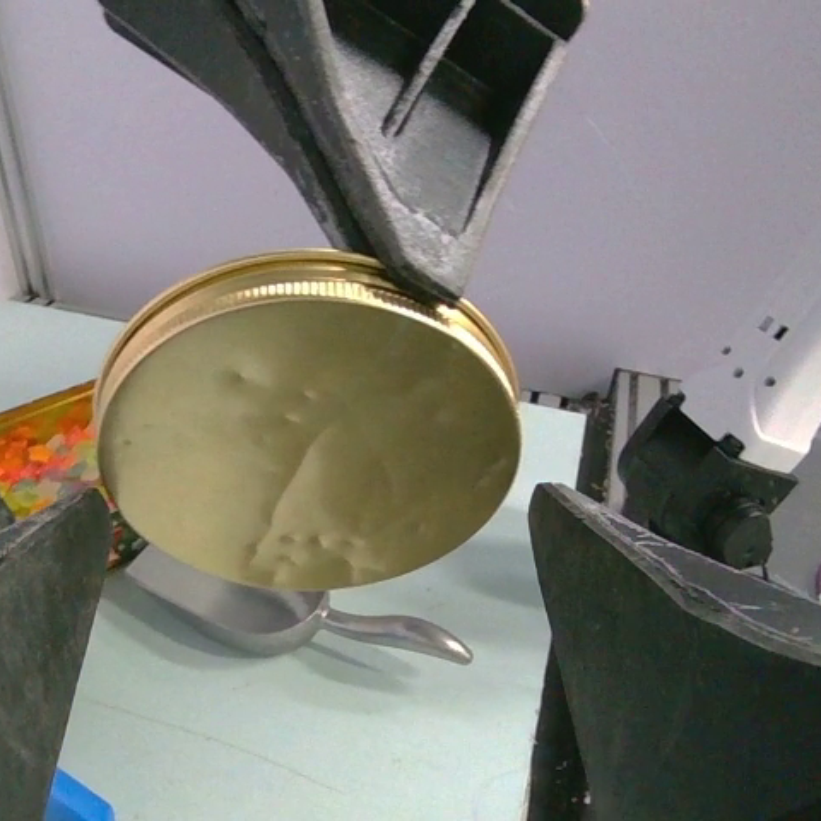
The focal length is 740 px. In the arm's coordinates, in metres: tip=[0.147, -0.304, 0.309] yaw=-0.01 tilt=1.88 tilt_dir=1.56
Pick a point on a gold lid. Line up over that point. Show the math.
Gold lid: pixel (307, 418)
Spot straight below the gripper: (313, 499)
Gap right in the picture ≈ 0.000 m
Gap up in the picture ≈ -0.003 m
Picture right, in the arm's axes = (cos(yaw), sin(yaw)) = (cos(-0.01), sin(-0.01)) = (1.000, -0.010)
Picture up, in the arm's axes = (-sin(yaw), cos(yaw)) = (0.010, 1.000)
Move = gap right × picture right + gap up × picture up = 0.000 × (1.000, -0.010) + (-0.003) × (0.010, 1.000) = (0.000, -0.003) m
Goal = tip + move = (0.147, -0.304) + (0.000, -0.003) = (0.147, -0.307) m
Distance to move = √(0.000² + (-0.003)²) = 0.003 m
Lined up already (within 0.02 m)? 0.003 < 0.02, so yes
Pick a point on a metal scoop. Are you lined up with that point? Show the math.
Metal scoop: pixel (257, 620)
Spot straight below the gripper: (313, 499)
Gap right in the picture ≈ -0.042 m
Gap up in the picture ≈ 0.218 m (measured in the arm's xy plane; from this camera angle, the point appears below the landing spot)
Picture right, in the arm's axes = (cos(yaw), sin(yaw)) = (cos(-0.01), sin(-0.01)) = (1.000, -0.010)
Picture up, in the arm's axes = (-sin(yaw), cos(yaw)) = (0.010, 1.000)
Move = gap right × picture right + gap up × picture up = -0.042 × (1.000, -0.010) + 0.218 × (0.010, 1.000) = (-0.040, 0.218) m
Goal = tip + move = (0.147, -0.304) + (-0.040, 0.218) = (0.107, -0.086) m
Distance to move = √((-0.040)² + 0.218²) = 0.222 m
Lined up (within 0.02 m)? 0.222 ≥ 0.02, so no
